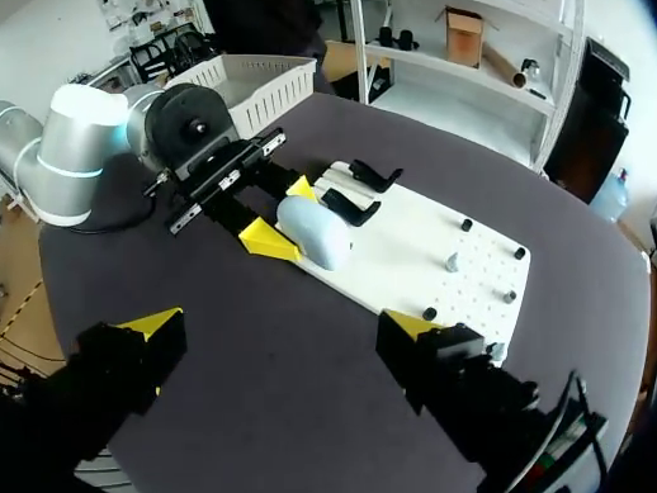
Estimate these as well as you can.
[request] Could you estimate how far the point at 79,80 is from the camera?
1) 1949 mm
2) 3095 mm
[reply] 1
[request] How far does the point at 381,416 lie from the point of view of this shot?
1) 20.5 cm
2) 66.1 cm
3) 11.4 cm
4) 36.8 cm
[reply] 1
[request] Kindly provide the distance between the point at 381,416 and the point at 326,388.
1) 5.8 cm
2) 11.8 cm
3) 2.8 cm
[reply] 1
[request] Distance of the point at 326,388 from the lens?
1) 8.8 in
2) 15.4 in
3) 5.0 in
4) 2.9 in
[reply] 1
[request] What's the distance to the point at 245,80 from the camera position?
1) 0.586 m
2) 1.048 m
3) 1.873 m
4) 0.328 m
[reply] 1
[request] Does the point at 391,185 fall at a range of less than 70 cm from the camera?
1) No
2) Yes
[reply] 2
